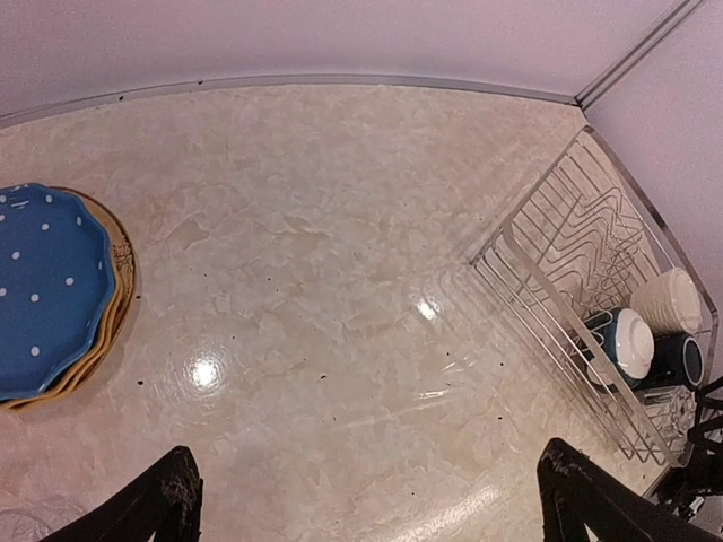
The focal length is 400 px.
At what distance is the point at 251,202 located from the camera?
0.398m

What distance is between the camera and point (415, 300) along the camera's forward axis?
42.0 cm

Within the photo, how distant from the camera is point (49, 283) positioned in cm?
24.7

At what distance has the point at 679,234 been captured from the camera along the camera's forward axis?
0.633 m

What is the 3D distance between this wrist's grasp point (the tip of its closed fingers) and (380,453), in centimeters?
28.4

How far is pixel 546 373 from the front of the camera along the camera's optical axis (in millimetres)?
446

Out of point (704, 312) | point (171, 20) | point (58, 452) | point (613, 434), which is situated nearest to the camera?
point (58, 452)

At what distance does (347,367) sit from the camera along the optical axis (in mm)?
371

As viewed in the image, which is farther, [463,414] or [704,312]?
[704,312]

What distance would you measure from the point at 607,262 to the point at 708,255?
292 millimetres

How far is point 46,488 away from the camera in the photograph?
0.236m

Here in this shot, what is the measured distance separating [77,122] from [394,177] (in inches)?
15.34

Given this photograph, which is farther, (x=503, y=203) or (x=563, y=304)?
(x=503, y=203)

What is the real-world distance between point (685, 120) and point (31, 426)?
1.075 meters

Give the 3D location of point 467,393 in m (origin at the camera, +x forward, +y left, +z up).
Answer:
(0.402, -0.111, -0.129)

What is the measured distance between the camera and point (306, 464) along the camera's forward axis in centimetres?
32.6

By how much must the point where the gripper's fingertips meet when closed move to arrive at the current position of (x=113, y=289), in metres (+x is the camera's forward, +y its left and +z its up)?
(0.167, 0.189, 0.037)

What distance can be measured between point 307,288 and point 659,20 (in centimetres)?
82.6

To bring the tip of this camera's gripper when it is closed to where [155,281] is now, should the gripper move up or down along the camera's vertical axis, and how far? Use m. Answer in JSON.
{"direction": "up", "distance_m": 0.041}

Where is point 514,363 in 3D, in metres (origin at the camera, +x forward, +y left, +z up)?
(0.436, -0.177, -0.106)

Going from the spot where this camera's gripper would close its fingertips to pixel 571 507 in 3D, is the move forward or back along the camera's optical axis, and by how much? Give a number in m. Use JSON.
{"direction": "back", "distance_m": 0.019}

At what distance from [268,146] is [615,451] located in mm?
607

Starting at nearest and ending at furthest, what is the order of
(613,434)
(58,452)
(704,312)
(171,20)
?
1. (58,452)
2. (171,20)
3. (613,434)
4. (704,312)

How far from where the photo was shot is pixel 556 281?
0.504 meters

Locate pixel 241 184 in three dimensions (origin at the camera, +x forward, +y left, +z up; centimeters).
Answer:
(40.1, 12.8, 9.2)

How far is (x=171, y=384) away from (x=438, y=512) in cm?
28.4

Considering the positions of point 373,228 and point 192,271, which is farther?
point 373,228
